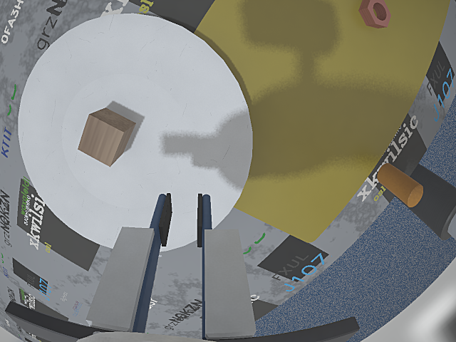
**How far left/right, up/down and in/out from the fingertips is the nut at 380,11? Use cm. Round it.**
right: 17cm, then up: 15cm, then forward: 6cm

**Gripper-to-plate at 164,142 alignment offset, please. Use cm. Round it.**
left: 2cm, then up: 2cm

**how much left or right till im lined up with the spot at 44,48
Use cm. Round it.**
left: 13cm

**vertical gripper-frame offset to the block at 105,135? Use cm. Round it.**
up: 3cm

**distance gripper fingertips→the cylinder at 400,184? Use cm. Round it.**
20cm

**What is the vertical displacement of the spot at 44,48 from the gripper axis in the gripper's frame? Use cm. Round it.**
up: 11cm

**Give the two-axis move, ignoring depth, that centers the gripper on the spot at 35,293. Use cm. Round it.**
left: 30cm, then down: 26cm

